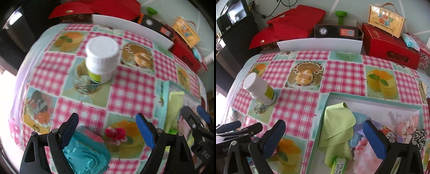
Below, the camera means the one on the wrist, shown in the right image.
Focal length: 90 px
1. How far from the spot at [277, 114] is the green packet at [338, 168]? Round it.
0.20 meters.
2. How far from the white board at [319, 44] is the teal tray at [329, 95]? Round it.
0.25 meters.
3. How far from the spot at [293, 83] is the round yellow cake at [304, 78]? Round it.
0.05 meters.
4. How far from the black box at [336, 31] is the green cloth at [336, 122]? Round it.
0.33 meters.
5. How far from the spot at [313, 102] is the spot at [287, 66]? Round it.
0.18 meters.
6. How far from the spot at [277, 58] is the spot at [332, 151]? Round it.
0.39 meters.
